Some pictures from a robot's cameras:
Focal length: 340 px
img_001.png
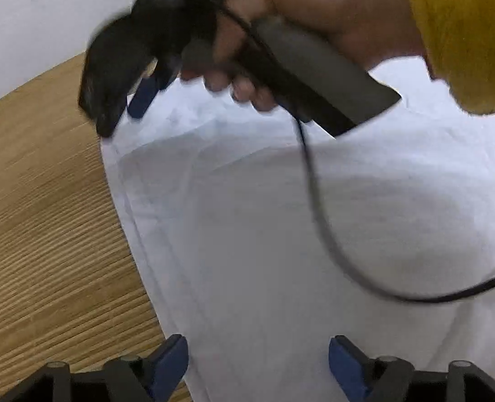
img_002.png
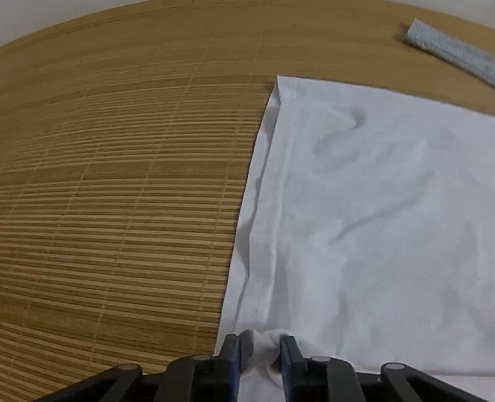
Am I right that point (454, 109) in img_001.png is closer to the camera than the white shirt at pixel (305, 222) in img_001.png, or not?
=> No.
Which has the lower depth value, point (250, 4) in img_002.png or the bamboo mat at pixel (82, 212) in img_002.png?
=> The bamboo mat at pixel (82, 212) in img_002.png.
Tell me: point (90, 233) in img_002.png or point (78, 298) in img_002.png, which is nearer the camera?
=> Point (78, 298) in img_002.png.
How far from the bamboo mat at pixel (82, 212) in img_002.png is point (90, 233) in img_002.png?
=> 2.4cm.
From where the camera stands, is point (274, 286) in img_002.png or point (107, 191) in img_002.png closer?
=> Point (274, 286) in img_002.png.
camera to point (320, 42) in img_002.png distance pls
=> 38.3cm.
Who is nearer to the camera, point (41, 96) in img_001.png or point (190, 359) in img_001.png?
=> Point (190, 359) in img_001.png.
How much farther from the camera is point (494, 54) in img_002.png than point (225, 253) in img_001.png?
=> 17.7cm.
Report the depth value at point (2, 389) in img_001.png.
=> 17.1cm.
